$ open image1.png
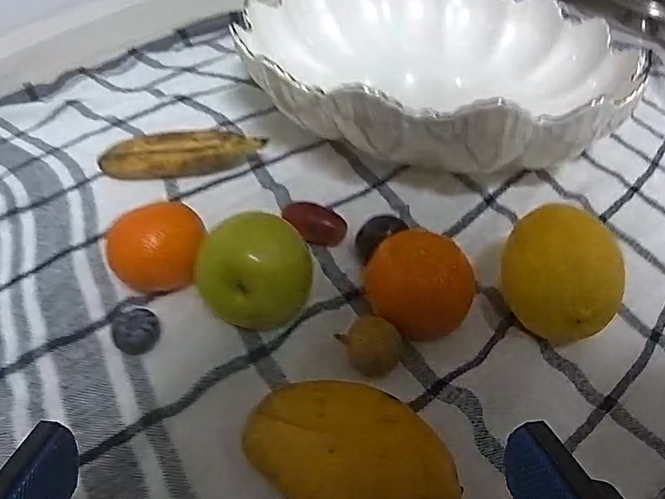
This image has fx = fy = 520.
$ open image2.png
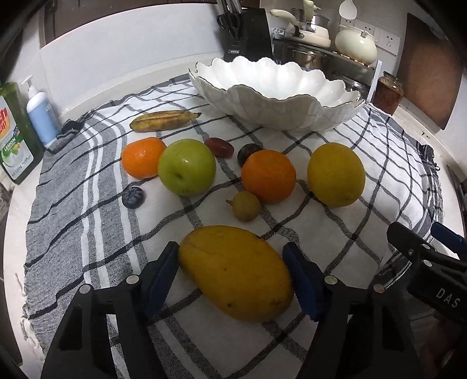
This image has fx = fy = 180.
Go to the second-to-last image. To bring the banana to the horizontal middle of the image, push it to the right.
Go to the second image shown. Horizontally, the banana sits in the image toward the left.
